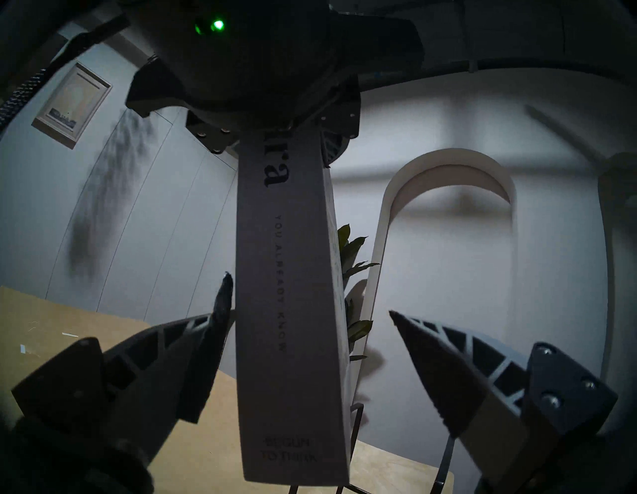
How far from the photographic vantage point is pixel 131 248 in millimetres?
1833

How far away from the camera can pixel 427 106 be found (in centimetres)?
173.2

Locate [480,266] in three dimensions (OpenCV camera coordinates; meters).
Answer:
(0.982, 0.126, 1.353)

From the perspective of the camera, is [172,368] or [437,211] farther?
[437,211]

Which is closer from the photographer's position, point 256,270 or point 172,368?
point 172,368

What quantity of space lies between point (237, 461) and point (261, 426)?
0.31 m

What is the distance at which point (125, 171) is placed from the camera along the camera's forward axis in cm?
177.4

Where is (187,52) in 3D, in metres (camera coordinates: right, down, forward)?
(-0.042, -0.063, 0.067)

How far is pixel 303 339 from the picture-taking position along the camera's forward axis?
0.11 meters

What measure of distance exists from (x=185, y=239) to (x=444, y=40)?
111.61 inches

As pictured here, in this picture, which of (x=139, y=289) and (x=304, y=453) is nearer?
(x=304, y=453)

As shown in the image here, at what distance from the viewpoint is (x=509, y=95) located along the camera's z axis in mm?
1413

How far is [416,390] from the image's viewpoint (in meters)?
1.29

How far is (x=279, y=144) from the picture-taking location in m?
0.13

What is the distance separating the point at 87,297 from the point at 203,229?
115.2 cm

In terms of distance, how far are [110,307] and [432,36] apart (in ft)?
11.07

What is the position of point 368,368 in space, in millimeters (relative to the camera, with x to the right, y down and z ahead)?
(337, 783, 1484)

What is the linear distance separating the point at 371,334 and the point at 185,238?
182.9 cm

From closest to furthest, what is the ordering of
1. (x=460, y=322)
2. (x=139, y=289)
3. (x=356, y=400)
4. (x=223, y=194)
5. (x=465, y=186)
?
(x=460, y=322)
(x=356, y=400)
(x=465, y=186)
(x=139, y=289)
(x=223, y=194)

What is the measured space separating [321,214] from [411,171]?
5.961 feet

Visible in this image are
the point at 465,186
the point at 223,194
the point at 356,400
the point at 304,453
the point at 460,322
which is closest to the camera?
the point at 304,453

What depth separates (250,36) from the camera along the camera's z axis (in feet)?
0.22

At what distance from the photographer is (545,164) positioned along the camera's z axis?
116.2 centimetres
